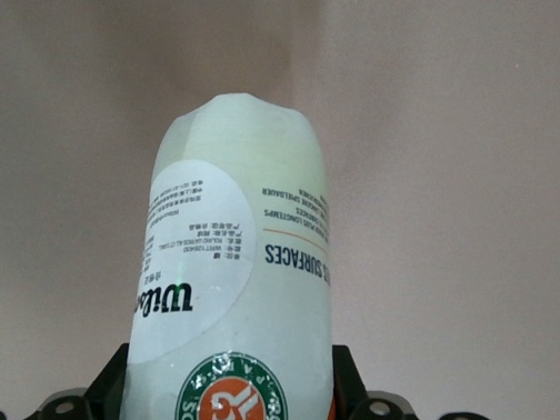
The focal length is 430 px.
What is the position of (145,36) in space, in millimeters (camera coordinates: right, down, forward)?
(-69, -88, 216)

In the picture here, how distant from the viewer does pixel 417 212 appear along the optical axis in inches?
11.15

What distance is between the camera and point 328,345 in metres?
0.133

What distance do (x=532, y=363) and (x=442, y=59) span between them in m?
0.288

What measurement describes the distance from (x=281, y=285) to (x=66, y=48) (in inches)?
7.05

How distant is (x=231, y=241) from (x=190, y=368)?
0.121 feet

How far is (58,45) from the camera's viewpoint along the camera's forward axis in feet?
0.710

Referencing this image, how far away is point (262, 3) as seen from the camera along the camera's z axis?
21.1 centimetres

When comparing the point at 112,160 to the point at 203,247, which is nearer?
the point at 203,247

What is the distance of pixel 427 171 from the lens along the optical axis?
0.266 metres

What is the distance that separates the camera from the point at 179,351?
0.373ft

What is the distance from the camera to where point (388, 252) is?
0.301m

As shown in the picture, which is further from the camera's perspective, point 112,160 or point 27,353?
point 27,353

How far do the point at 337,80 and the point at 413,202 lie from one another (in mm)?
96

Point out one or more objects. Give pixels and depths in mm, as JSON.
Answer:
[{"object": "can", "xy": [233, 333], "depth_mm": 115}]

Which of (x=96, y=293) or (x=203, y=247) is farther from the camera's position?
(x=96, y=293)

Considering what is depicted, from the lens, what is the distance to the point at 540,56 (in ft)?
0.757

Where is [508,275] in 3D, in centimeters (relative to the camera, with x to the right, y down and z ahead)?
(16.5, 4.7, 31.7)
